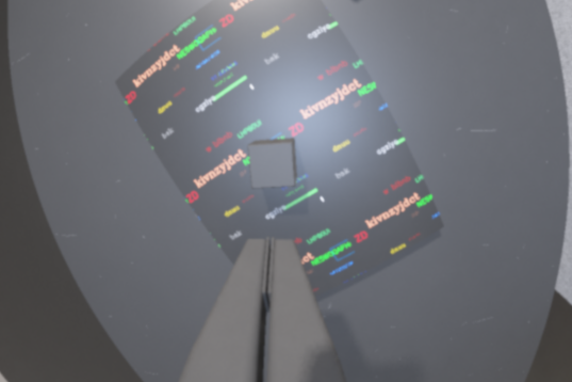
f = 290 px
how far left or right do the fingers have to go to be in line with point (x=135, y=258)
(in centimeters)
Left 14.0 centimeters.
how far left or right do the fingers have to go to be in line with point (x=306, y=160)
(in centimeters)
Right 1.5 centimeters.
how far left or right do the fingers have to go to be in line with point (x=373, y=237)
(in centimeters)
Right 6.3 centimeters.
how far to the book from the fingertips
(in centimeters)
Around 10.8 centimeters.
